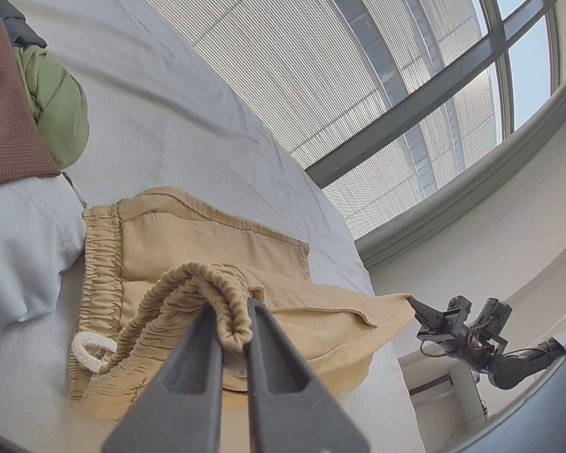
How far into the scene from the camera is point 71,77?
0.461ft

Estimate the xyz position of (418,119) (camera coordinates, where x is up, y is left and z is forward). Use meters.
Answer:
(0.581, -0.830, 1.271)

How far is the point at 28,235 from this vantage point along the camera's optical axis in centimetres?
8.7

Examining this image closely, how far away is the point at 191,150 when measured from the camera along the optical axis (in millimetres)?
364

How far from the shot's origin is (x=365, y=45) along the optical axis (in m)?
1.019

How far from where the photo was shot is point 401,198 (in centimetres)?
180.0

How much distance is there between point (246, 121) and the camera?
0.804 meters

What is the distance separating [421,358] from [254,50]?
2.632 meters

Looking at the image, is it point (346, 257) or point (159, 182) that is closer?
point (159, 182)

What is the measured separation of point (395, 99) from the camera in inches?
50.78

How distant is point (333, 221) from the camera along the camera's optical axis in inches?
49.31

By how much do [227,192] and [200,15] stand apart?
94.3cm

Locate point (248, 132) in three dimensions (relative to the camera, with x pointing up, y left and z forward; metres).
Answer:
(0.299, 0.104, 0.726)

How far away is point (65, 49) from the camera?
6.86 inches

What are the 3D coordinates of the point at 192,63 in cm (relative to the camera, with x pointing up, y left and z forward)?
(53.2, 28.1, 62.7)

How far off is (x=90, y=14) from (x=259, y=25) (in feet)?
2.761

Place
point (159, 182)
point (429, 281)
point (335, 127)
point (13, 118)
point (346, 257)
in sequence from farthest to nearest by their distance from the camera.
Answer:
1. point (429, 281)
2. point (335, 127)
3. point (346, 257)
4. point (159, 182)
5. point (13, 118)

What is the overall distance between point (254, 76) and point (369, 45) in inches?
25.26

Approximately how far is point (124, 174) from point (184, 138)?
168mm

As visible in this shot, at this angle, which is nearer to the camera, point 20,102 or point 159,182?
point 20,102

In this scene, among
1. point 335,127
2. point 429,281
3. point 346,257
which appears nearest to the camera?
point 346,257

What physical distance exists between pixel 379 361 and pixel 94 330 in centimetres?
81.2

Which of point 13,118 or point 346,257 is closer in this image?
point 13,118
